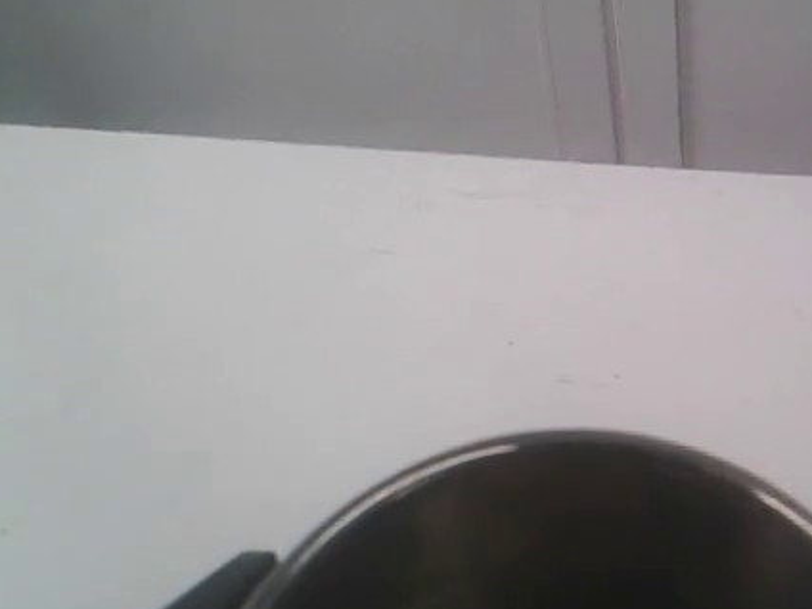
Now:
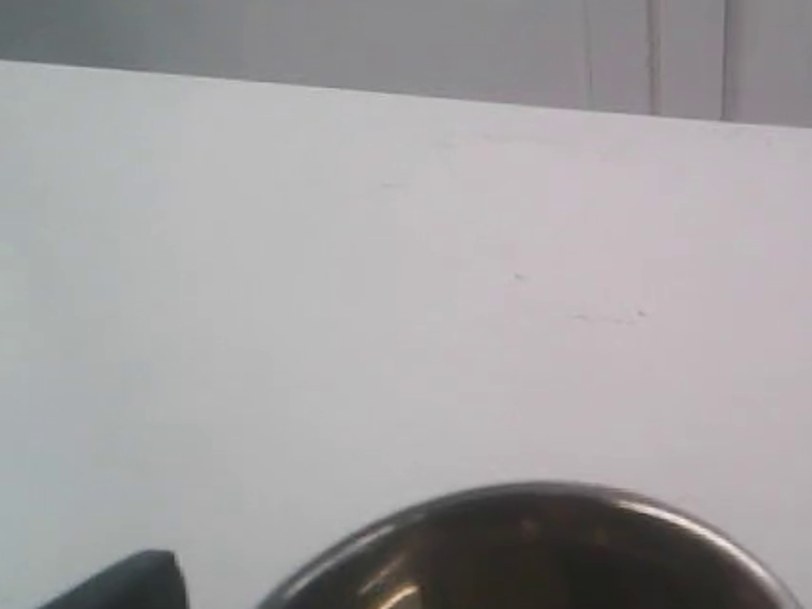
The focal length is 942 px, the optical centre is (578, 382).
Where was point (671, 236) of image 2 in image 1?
[640, 300]
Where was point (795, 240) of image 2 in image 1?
[746, 301]
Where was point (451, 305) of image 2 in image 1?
[456, 377]
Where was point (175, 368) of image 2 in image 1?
[224, 450]
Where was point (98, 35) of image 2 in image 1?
[58, 41]
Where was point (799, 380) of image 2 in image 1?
[753, 441]
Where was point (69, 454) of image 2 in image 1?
[149, 538]
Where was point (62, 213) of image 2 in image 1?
[90, 291]
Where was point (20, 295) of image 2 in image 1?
[70, 381]
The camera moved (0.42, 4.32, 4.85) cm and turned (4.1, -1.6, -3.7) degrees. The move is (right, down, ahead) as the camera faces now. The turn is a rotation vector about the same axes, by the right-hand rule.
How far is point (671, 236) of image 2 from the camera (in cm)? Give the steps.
In image 1: (640, 300)
Lens distortion: small
With the camera's turn undone = (640, 300) rotated by (-4.1, 1.6, 3.7) degrees = (669, 372)
Disparity in y = 372 - 236 = 136 px
Pixels from centre = 372 - 382 = -10 px
Depth = (focal length × move down - pixels from centre × move ahead) / disparity = (942 × 4.32 - (-10) × 4.85) / 136 = (4069.44 - (-48.5)) / 136 = 4117.94 / 136 = 30.3 cm
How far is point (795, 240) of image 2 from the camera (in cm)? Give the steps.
In image 1: (746, 301)
Lens distortion: small
With the camera's turn undone = (746, 301) rotated by (-4.1, 1.6, 3.7) degrees = (775, 380)
Disparity in y = 380 - 240 = 140 px
Pixels from centre = 380 - 382 = -2 px
Depth = (focal length × move down - pixels from centre × move ahead) / disparity = (942 × 4.32 - (-2) × 4.85) / 140 = (4069.44 - (-9.7)) / 140 = 4079.14 / 140 = 29.1 cm
